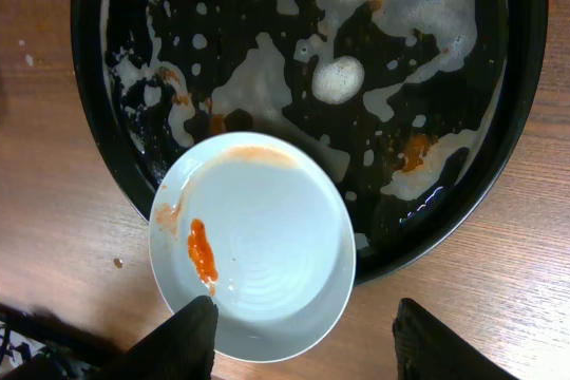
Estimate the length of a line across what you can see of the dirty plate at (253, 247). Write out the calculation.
Physical size ≈ 18.6 cm
Edges: (169, 171), (337, 319)
Size in pixels = √((337 − 169)² + (319 − 171)²) = 224 px
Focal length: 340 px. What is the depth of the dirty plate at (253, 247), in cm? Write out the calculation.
Depth = focal length × physical size ÷ size in pixels = 340 × 18.6 ÷ 224 = 28.2 cm
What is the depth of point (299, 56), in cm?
25.5
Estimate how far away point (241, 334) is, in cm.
29.7
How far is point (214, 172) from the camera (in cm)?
29.5
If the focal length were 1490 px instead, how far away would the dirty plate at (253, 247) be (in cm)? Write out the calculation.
Depth = focal length × physical size ÷ size in pixels = 1490 × 18.6 ÷ 224 = 123.7 cm
